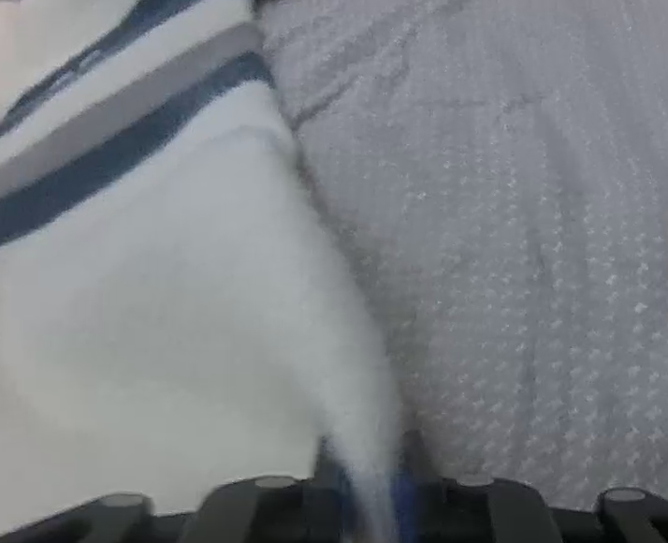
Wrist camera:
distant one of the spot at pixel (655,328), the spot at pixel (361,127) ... spot at pixel (361,127)
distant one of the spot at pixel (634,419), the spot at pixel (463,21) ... spot at pixel (463,21)
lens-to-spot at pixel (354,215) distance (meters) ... 0.246
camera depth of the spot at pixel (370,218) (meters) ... 0.241
